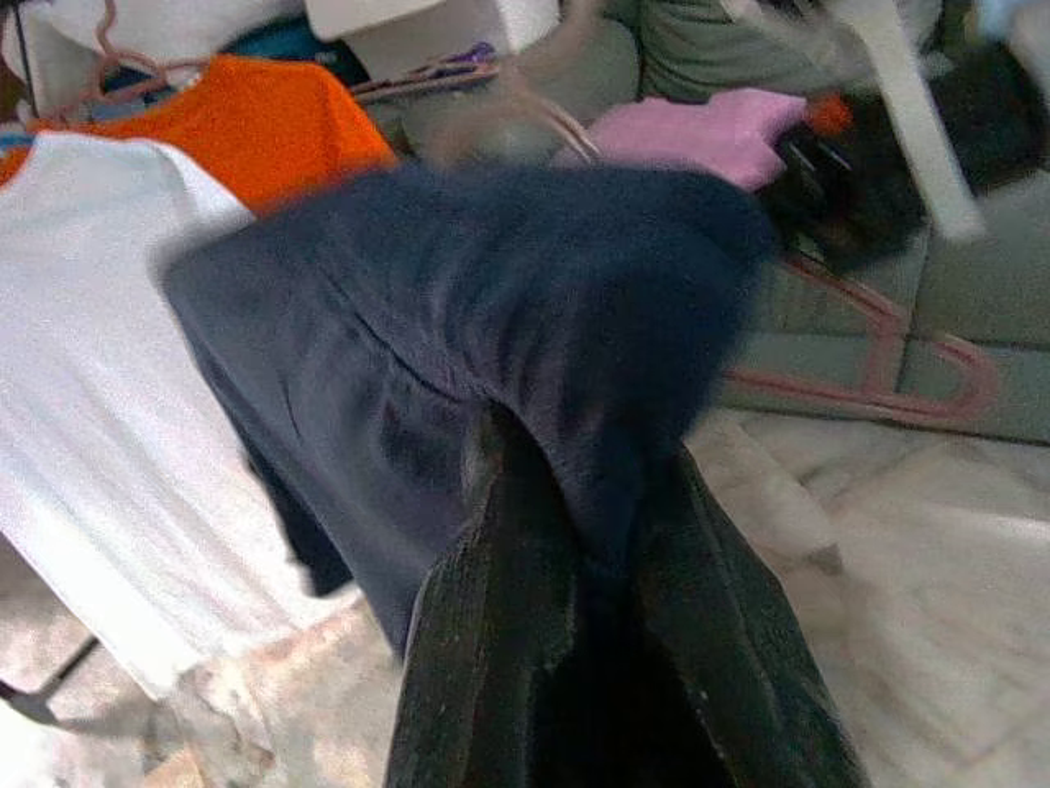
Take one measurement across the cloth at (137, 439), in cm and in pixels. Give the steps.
Actual size ≈ 62.7 cm
Endpoints: (83, 136), (179, 674)
Size in the image = √((179 − 83)² + (674 − 136)²) = 546 px
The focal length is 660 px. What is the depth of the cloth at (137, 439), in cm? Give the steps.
Depth = focal length × actual size / size in the image = 660 × 62.7 / 546 = 75.8 cm
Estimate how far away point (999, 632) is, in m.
0.810
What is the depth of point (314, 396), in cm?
15.6
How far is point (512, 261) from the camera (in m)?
0.077
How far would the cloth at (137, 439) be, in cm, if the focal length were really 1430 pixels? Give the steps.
Depth = focal length × actual size / size in the image = 1430 × 62.7 / 546 = 164.2 cm
